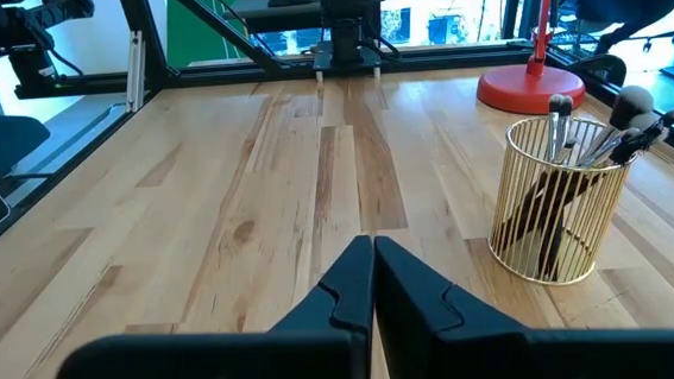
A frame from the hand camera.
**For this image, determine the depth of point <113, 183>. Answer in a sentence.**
Along the camera's viewing axis, point <113, 183> is 17.8 inches out.

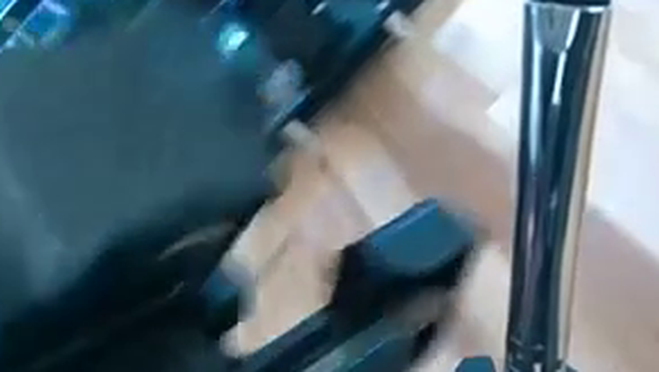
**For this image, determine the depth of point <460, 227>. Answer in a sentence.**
Along the camera's viewing axis, point <460, 227> is 6.9 inches out.

